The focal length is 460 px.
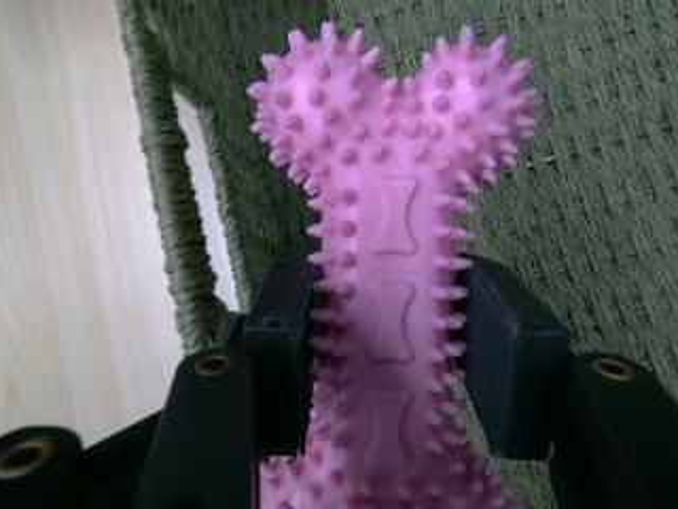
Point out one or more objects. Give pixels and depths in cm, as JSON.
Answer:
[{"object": "pale wooden table", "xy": [18, 213], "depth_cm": 27.5}]

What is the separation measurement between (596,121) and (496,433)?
0.195 meters

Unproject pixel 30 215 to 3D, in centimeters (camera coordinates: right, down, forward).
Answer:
(-18.4, -2.3, 27.3)

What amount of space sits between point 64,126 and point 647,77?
31.5 centimetres

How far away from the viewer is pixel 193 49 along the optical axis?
18.0cm

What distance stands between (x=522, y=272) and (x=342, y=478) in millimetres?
166

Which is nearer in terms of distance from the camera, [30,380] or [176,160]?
[176,160]

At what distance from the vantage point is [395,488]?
0.243 ft

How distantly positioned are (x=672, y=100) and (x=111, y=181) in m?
0.292

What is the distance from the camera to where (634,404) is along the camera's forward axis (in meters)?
0.058

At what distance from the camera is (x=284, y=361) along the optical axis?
0.068 meters

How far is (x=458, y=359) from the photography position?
0.293ft

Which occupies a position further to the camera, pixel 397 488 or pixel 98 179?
pixel 98 179

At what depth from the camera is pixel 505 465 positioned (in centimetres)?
20.7

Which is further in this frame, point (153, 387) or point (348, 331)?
point (153, 387)

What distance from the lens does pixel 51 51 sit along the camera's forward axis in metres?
0.283

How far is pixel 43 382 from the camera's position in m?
0.260

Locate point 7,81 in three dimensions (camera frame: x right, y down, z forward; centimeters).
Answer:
(-20.8, -10.9, 28.7)
